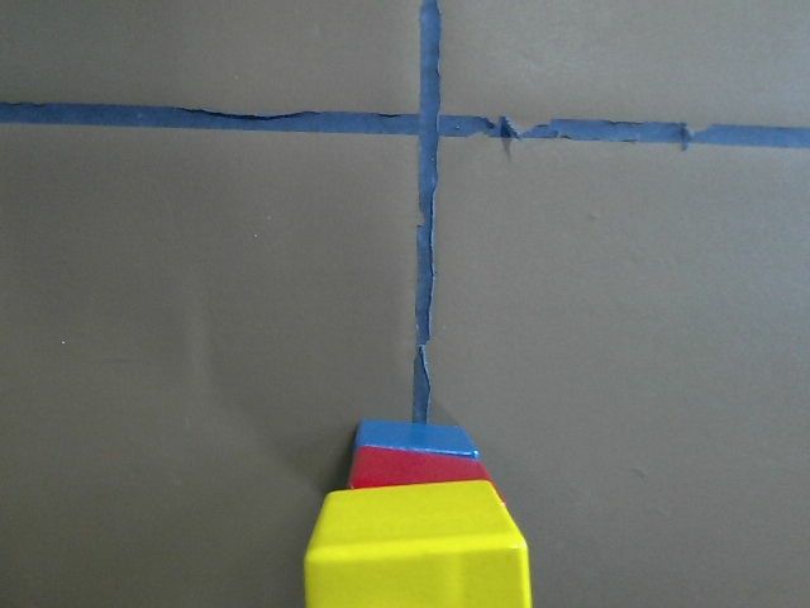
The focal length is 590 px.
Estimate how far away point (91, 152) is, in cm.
27.3
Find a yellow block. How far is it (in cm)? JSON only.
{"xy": [428, 545], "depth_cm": 13.9}
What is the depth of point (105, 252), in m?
0.273
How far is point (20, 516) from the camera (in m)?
0.272
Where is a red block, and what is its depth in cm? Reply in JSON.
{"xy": [377, 468], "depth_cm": 21.8}
